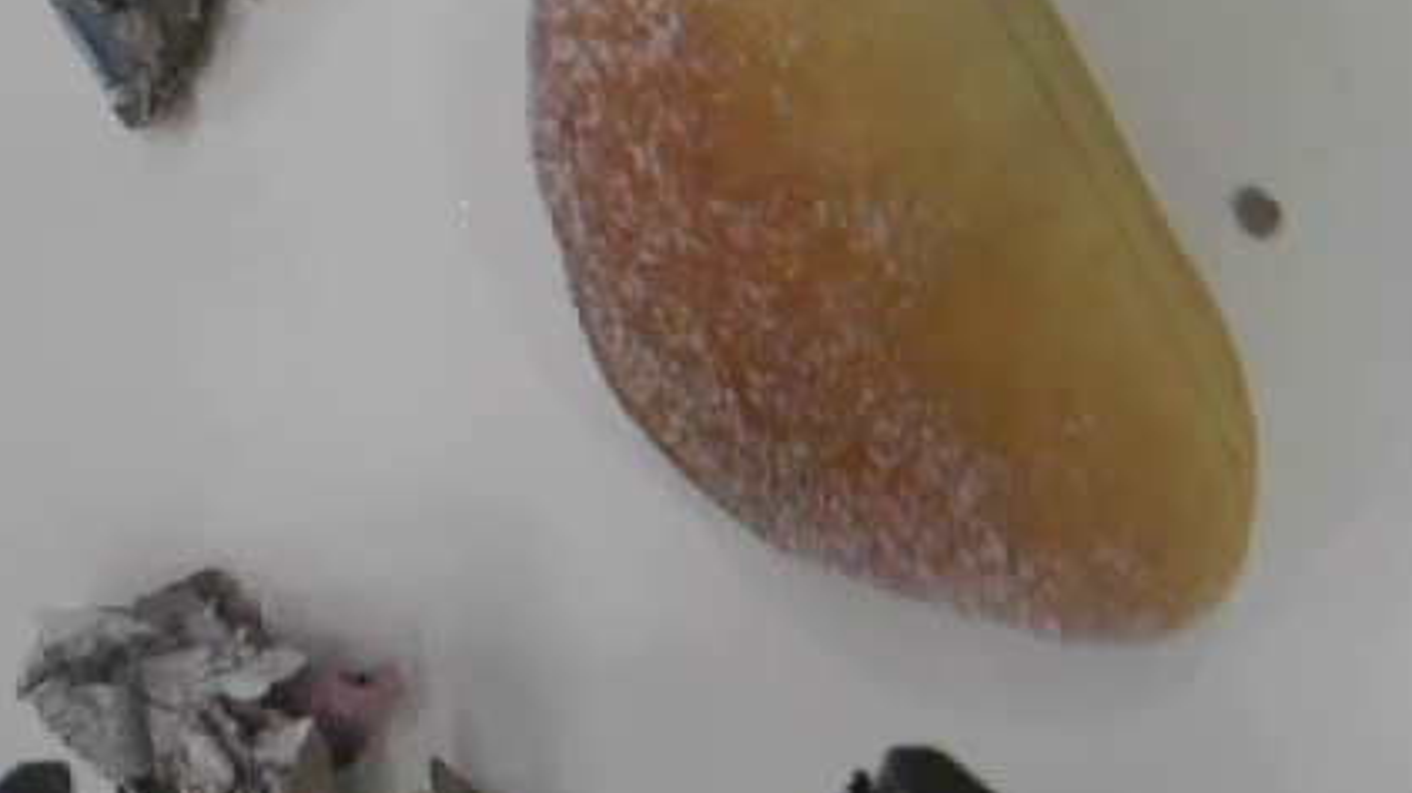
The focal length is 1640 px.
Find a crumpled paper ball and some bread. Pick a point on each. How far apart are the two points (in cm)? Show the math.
Crumpled paper ball: pixel (205, 714), depth: about 22.9 cm
Bread: pixel (891, 192), depth: about 16.9 cm
Difference across the image: about 10.2 cm
Depth difference = 22.9 - 16.9 = 6.0 cm
Straight-line distance = sqrt(difference across the image^2 + depth difference^2) = sqrt(10.2^2 + 6.0^2) = 11.8 cm
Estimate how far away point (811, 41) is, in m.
0.171
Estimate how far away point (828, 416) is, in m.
0.172
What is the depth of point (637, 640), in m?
0.236
